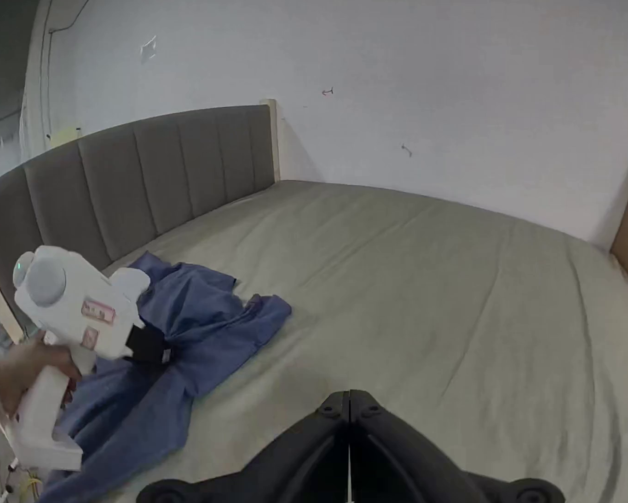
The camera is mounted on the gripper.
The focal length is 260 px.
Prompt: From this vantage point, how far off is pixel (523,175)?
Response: about 0.714 meters

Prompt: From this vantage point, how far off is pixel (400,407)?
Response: about 0.238 meters

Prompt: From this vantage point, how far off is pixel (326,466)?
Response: about 0.064 meters

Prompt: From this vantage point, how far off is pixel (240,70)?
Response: about 1.083 meters

